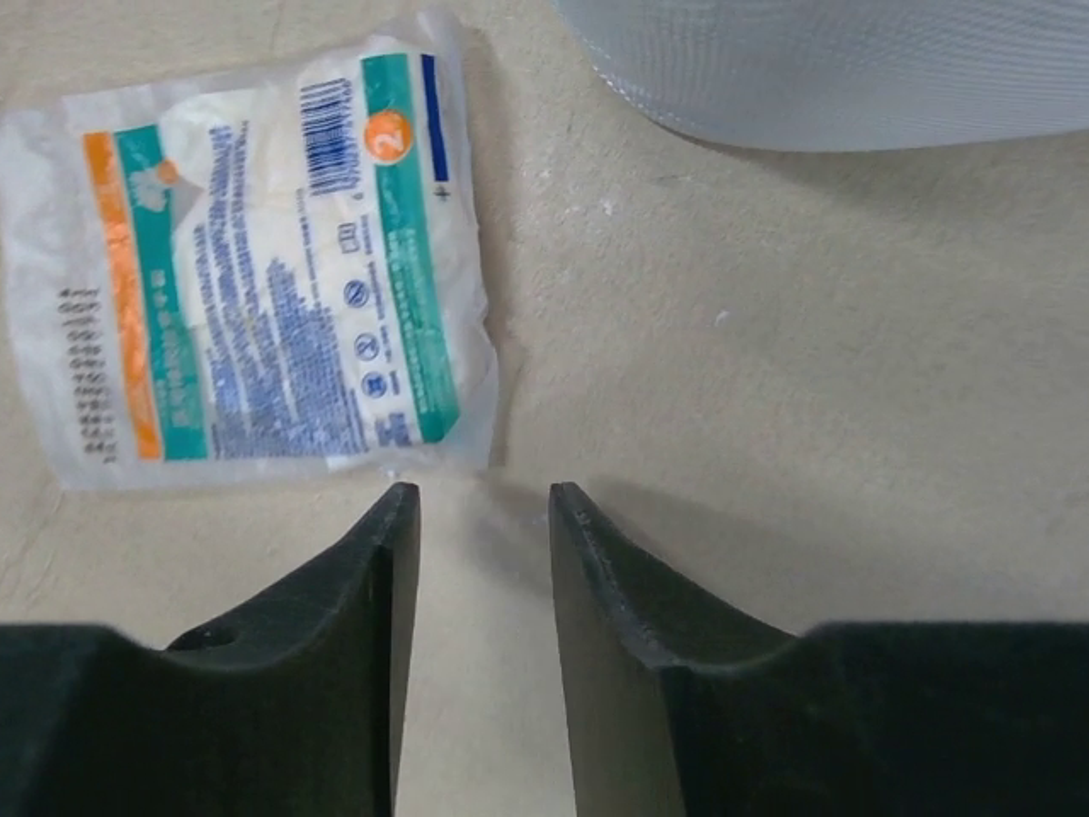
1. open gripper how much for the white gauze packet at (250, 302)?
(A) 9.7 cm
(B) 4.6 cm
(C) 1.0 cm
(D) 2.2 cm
(A) 9.7 cm
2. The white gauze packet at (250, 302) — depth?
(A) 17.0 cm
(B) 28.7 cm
(A) 17.0 cm
